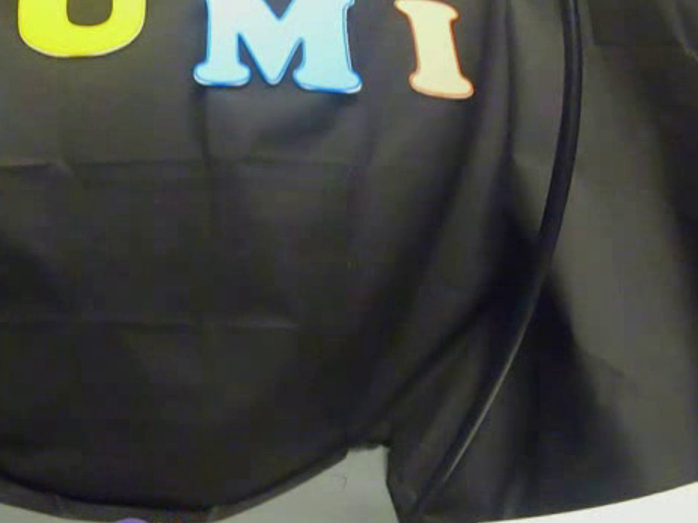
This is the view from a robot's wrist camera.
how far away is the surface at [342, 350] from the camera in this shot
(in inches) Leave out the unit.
46.4
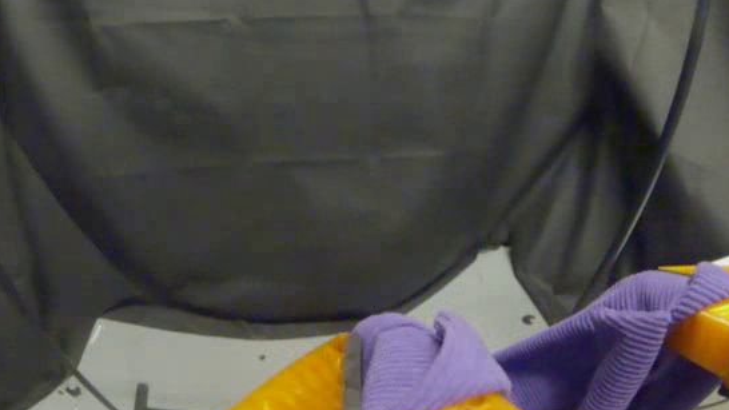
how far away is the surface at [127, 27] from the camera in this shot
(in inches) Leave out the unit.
28.7
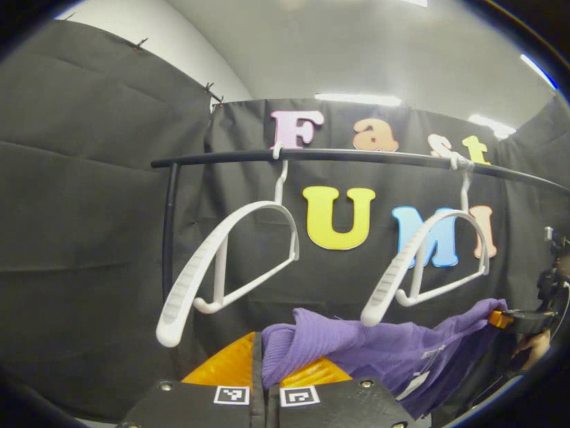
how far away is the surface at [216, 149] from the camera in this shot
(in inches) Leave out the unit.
39.9
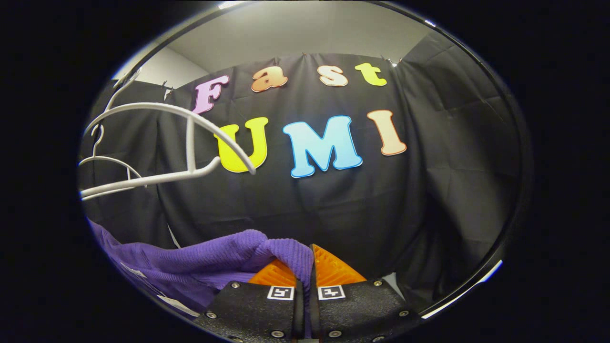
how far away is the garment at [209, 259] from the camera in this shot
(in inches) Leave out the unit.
4.1
